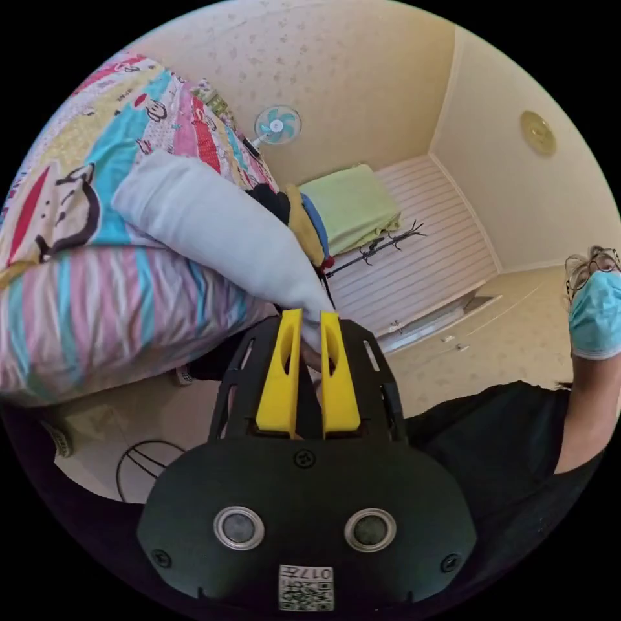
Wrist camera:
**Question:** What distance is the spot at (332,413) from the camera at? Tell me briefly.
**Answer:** About 0.07m.

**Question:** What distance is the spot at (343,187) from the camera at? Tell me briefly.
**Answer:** About 2.29m.

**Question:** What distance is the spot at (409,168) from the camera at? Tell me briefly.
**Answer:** About 2.40m.

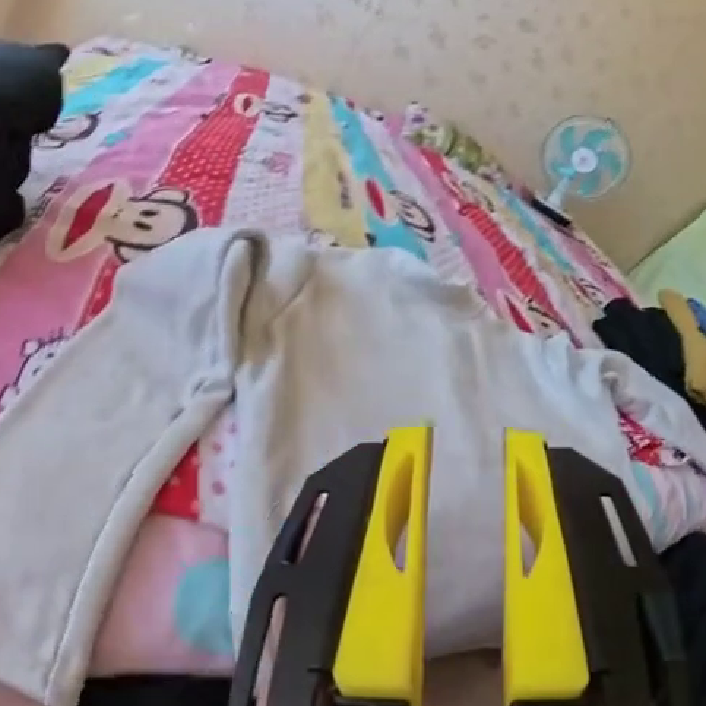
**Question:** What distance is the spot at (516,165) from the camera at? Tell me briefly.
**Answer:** About 1.92m.

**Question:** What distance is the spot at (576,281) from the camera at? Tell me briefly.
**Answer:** About 1.16m.

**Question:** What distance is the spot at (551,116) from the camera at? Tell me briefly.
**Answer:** About 1.75m.

